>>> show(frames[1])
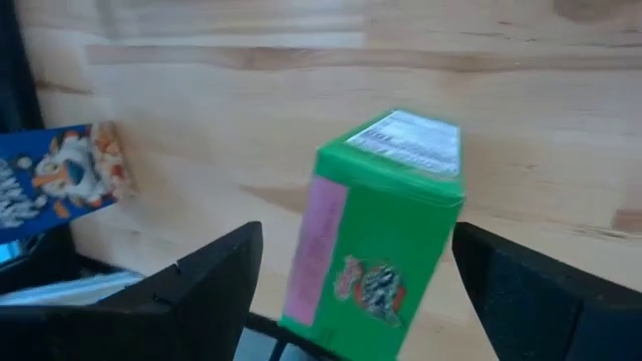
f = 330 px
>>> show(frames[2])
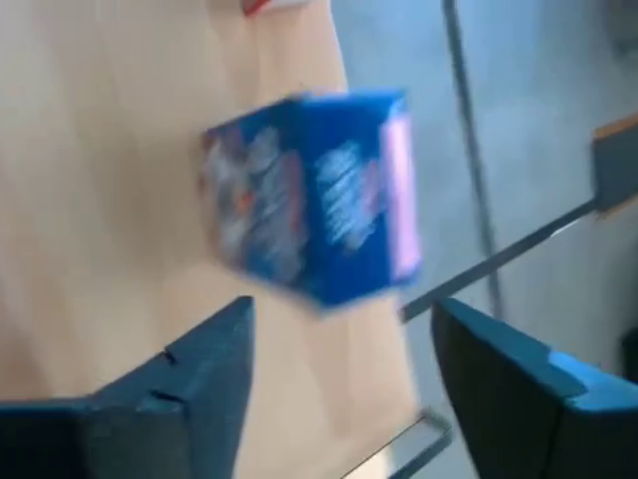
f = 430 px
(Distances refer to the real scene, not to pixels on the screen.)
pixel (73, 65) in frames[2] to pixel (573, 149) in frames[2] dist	97.3 inches
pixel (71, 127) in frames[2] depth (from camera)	7.9 inches
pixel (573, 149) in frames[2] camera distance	86.6 inches
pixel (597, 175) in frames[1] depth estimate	6.7 inches
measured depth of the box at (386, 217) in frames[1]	3.7 inches
